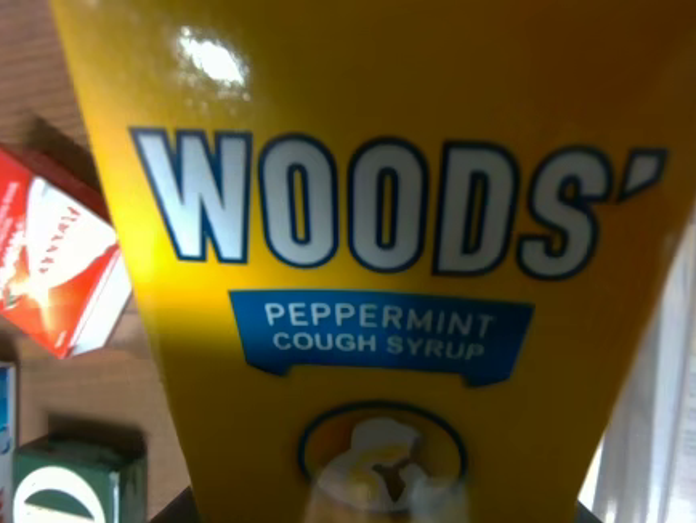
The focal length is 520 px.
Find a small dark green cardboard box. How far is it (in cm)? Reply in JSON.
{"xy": [80, 480], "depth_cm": 25.4}
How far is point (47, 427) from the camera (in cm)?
28.7
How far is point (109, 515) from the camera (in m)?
0.25
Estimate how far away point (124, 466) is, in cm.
26.0
